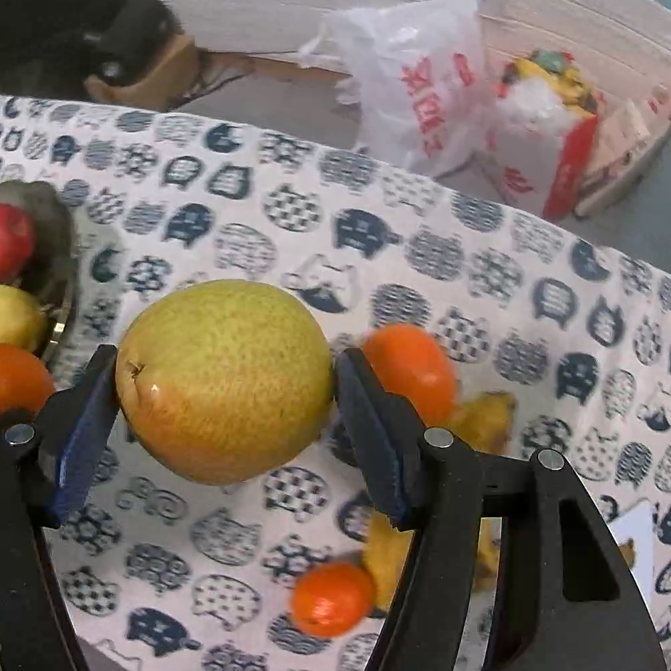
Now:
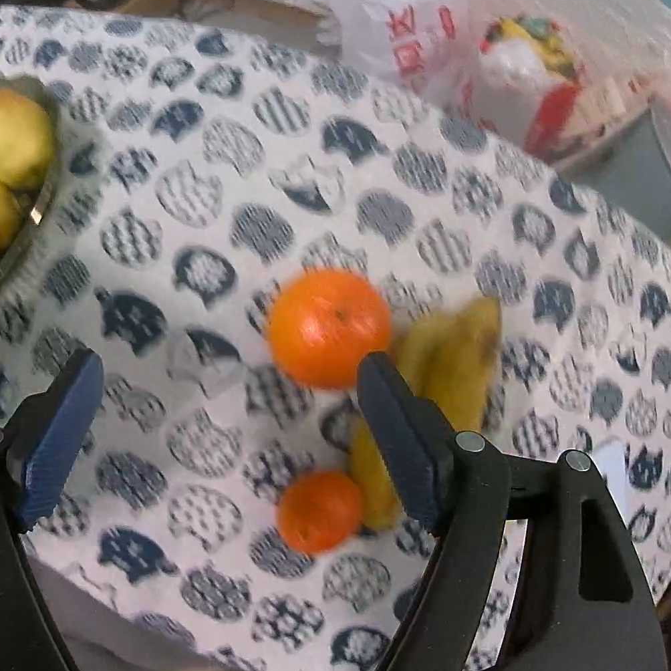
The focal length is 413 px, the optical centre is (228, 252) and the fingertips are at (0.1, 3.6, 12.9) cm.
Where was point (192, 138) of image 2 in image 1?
[204, 243]
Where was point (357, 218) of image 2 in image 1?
[371, 315]
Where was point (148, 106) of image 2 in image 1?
[162, 208]
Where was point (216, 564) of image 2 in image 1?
[236, 642]
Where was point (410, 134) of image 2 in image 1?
[423, 219]
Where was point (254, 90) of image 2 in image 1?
[264, 187]
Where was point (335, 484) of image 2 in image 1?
[350, 570]
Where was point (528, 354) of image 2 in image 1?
[550, 432]
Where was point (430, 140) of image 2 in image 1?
[444, 222]
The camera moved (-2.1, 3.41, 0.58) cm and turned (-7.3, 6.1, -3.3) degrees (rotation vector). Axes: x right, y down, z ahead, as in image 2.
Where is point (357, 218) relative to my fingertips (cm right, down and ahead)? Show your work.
Same point in image 1: (371, 315)
Lens distortion: too large to triangulate
Depth by eye ≈ 26.2 cm
Right of the camera ≈ 8.5 cm
Down from the camera ≈ -2.2 cm
Offset = (right, down, depth) - fingertips = (8.5, -2.2, 26.2) - (0.1, 3.6, 12.9) = (8.4, -5.8, 13.3) cm
Between the fingers? no
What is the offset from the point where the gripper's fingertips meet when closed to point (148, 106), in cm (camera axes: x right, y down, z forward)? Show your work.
Same point in image 1: (162, 208)
Lens distortion: too large to triangulate
Depth by eye ≈ 30.1 cm
Right of the camera ≈ -6.1 cm
Down from the camera ≈ -11.2 cm
Offset = (right, down, depth) - fingertips = (-6.1, -11.2, 30.1) - (0.1, 3.6, 12.9) = (-6.2, -14.8, 17.2) cm
Between the fingers? no
